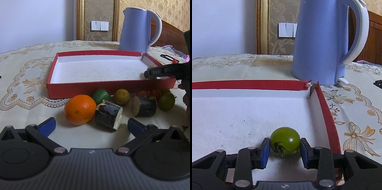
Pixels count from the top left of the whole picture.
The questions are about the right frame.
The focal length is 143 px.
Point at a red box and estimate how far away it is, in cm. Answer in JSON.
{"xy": [326, 112], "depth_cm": 18.4}
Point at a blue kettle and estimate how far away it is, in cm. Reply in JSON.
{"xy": [326, 37], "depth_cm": 27.3}
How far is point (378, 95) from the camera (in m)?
0.300
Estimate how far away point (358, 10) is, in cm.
20.3
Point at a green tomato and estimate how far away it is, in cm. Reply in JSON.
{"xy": [285, 141], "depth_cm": 12.4}
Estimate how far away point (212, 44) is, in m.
0.764
